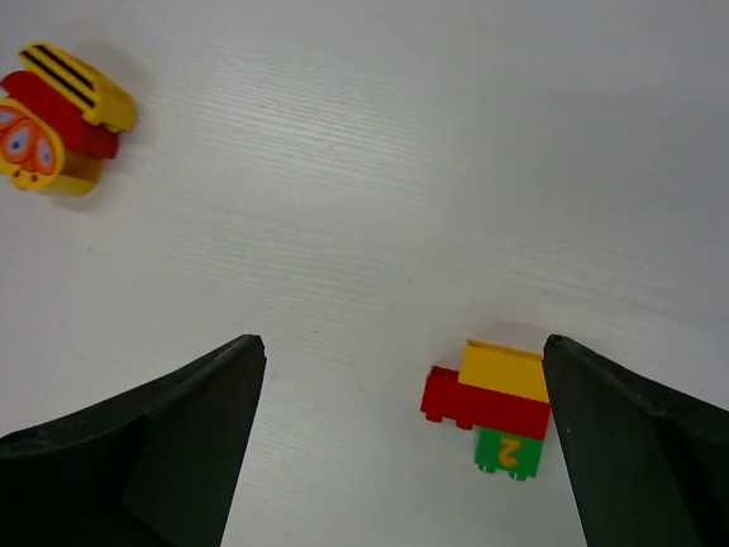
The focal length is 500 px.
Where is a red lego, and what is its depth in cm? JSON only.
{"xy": [471, 405], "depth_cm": 24.8}
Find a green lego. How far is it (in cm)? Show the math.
Location: (508, 452)
Opposite edges: (476, 448), (538, 462)
Apparent size = √((538 - 476)² + (462 - 448)²) = 64 px
True size ≈ 3.1 cm
Depth = focal length · true size / apparent size = 500 · 3.1 / 64 = 24.2 cm
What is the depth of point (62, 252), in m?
0.31
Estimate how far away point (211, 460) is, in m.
0.11
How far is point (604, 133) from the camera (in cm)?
26.8
